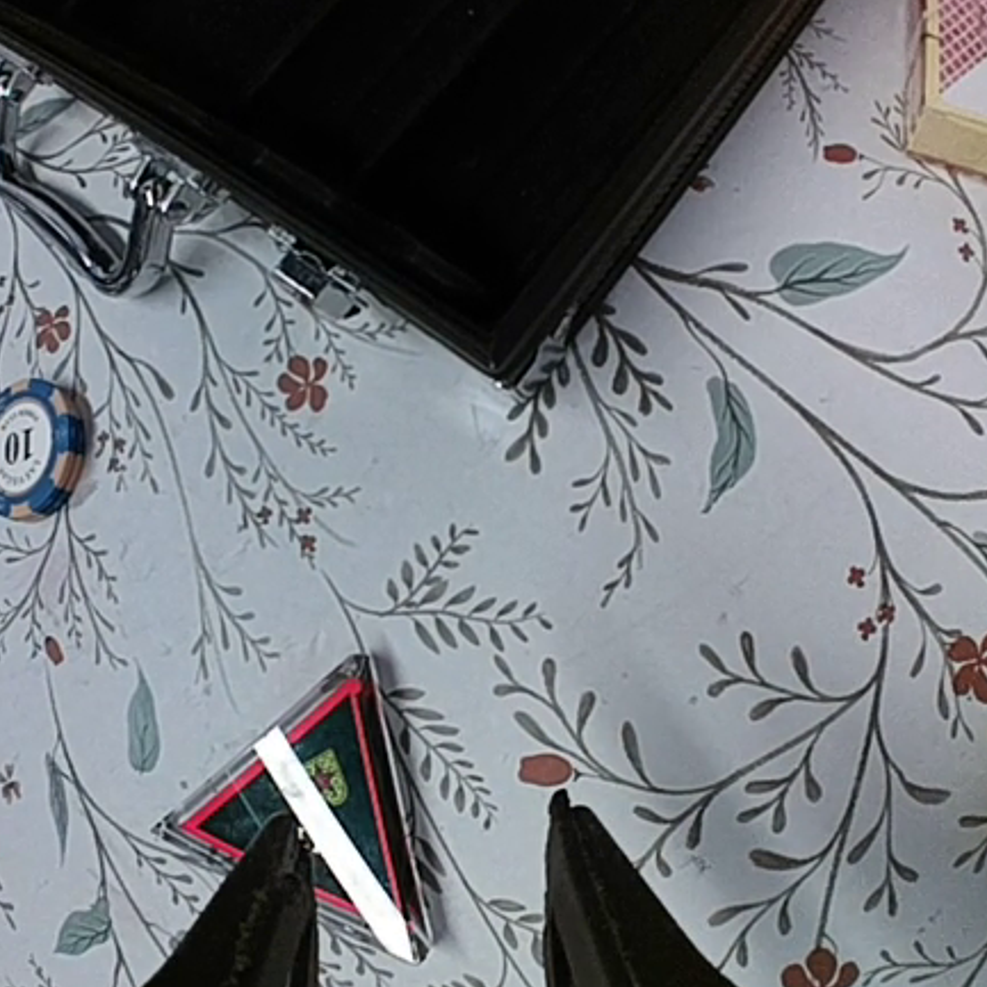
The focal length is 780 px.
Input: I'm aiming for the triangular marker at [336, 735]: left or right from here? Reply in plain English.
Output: To line up with the triangular marker at [336, 735], the gripper must shift left.
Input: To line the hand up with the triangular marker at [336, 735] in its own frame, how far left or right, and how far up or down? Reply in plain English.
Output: The in-plane displacement from the gripper axis to the triangular marker at [336, 735] amounts to 1.8 cm to the left and 3.4 cm down.
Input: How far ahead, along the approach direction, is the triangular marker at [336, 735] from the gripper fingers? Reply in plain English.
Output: Moving straight along its axis, the tool tip reaches the level of the triangular marker at [336, 735] after 5.3 cm.
